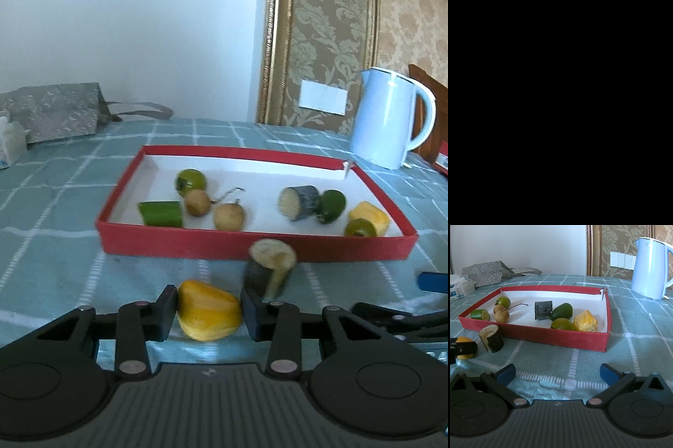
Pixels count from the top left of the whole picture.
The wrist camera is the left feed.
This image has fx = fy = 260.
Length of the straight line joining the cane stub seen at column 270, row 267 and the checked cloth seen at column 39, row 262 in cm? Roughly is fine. 20 cm
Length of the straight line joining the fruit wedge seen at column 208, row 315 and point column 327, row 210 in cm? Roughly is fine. 19 cm
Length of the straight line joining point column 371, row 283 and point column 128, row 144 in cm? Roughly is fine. 44 cm
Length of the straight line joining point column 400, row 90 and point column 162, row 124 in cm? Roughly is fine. 57 cm
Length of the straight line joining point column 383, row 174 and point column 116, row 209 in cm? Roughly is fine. 52 cm
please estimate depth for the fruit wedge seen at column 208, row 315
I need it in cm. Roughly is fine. 13 cm
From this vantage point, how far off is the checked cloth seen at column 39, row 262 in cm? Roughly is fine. 19 cm
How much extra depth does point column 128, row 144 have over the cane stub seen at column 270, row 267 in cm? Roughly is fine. 27 cm
